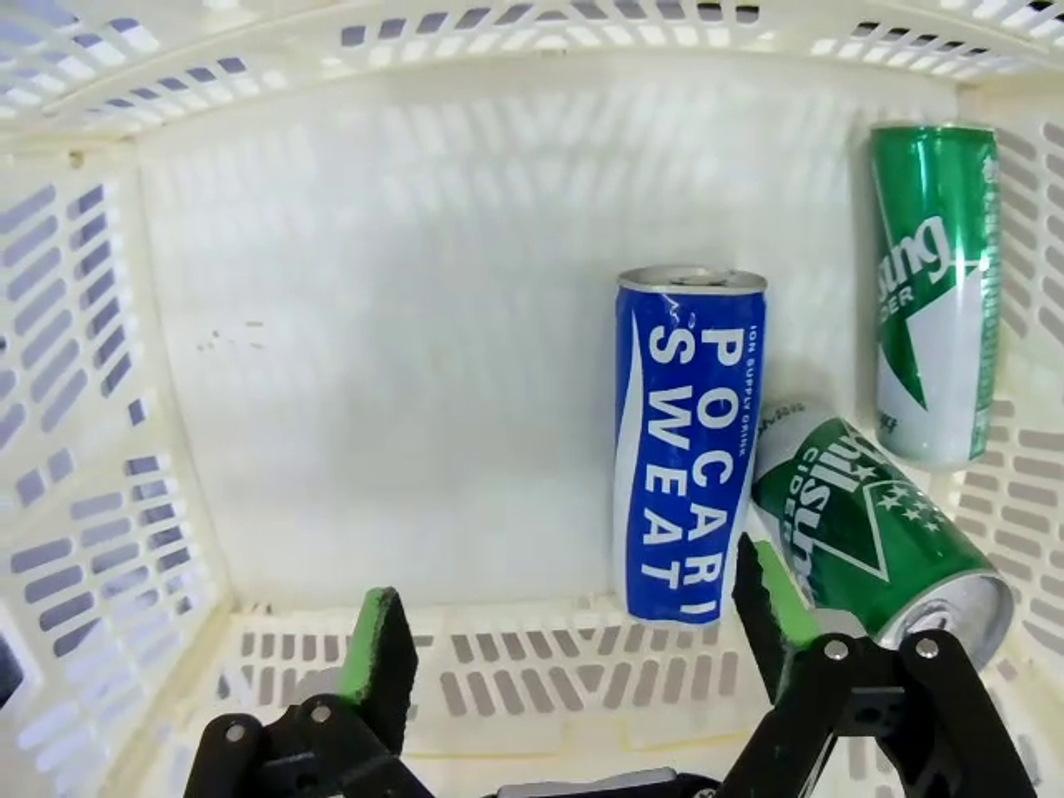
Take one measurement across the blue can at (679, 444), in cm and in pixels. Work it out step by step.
Physical size ≈ 4.8 cm
Edges: (616, 444), (755, 446)
Size in pixels = √((755 − 616)² + (446 − 444)²) = 139 px
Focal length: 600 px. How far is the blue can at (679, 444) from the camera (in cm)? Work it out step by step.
Distance from the camera = focal length × physical size ÷ size in pixels = 600 × 4.8 ÷ 139 = 20.7 cm
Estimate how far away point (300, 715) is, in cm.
9.1
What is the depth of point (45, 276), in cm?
16.0
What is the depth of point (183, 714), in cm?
20.7
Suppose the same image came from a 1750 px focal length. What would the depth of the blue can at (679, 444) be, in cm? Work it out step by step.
Distance from the camera = focal length × physical size ÷ size in pixels = 1750 × 4.8 ÷ 139 = 60.4 cm
